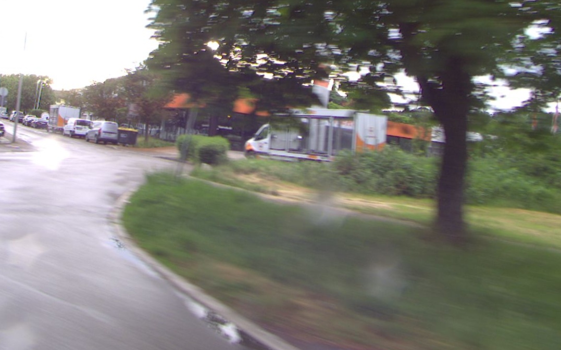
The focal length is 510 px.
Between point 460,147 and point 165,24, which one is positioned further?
point 460,147

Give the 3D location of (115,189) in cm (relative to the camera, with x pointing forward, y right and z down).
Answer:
(1220, -404, 34)

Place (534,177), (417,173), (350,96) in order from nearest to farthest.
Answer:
(350,96)
(417,173)
(534,177)

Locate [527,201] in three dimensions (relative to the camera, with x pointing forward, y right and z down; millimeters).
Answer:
(23286, 10173, 1010)

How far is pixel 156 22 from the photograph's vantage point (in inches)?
332

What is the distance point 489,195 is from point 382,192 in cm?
541

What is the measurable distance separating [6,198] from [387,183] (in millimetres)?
14682

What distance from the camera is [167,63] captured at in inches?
301

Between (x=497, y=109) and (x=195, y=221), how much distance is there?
569 cm

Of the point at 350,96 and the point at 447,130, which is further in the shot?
the point at 350,96

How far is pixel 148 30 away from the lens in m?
8.16

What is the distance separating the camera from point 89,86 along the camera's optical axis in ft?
157

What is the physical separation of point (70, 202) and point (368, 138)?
1670 centimetres

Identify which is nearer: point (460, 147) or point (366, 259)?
point (366, 259)

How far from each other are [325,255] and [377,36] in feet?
9.62

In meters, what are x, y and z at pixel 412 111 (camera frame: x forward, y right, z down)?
(9.16, 2.22, -1.06)

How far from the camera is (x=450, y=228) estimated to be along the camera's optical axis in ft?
28.7

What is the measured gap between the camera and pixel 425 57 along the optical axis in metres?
4.50

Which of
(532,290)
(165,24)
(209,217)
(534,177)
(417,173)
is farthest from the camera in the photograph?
(534,177)

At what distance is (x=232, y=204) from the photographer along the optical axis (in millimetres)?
10204

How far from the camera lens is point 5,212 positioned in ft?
25.2

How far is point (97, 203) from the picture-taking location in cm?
998

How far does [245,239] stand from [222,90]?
211 cm
